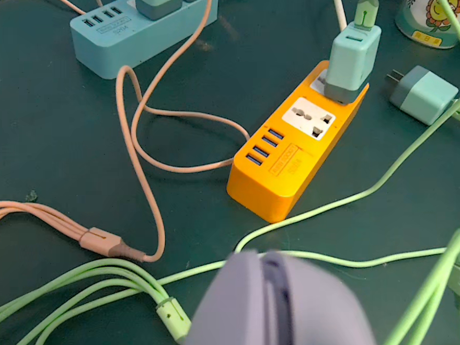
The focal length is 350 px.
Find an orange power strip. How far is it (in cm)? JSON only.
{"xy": [276, 164], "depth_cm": 24.1}
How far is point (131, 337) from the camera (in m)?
0.194
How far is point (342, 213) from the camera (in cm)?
26.2
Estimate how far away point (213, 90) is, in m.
0.316
